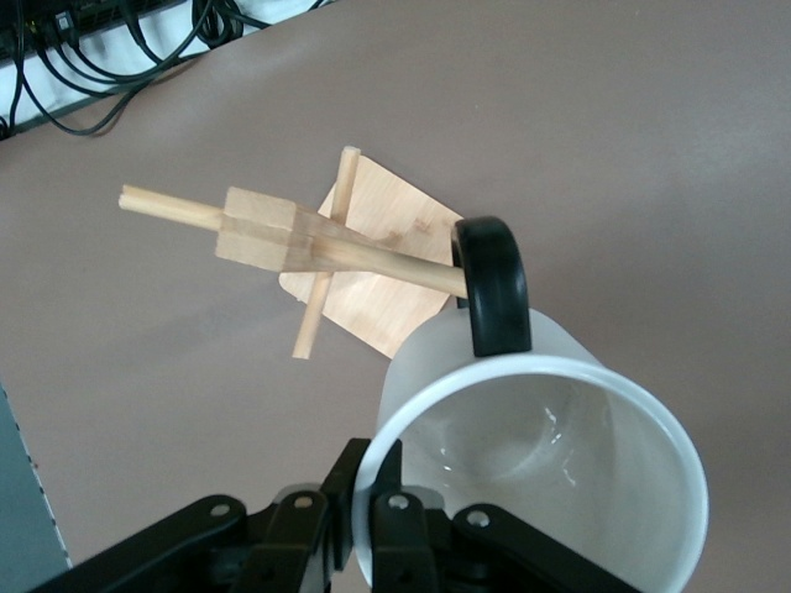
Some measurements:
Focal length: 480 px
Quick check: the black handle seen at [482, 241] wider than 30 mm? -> no
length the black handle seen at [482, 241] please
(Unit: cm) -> ~3.9 cm
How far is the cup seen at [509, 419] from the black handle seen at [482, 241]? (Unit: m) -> ~0.105 m
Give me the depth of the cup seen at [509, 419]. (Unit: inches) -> ~8.1 in
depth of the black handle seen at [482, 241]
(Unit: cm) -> ~13.0 cm
